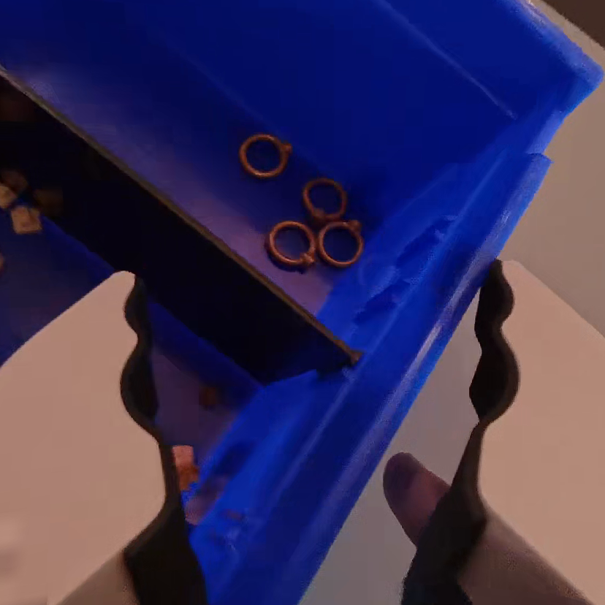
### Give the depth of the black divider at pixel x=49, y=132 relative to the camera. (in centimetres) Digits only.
14.0

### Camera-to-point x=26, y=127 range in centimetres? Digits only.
14.7

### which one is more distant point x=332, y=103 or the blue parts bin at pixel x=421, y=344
point x=332, y=103

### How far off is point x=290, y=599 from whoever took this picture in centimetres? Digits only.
10.2

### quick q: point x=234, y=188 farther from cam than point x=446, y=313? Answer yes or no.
Yes

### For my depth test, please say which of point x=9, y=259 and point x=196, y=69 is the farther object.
point x=196, y=69

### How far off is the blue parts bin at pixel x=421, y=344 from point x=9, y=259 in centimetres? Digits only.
13.9

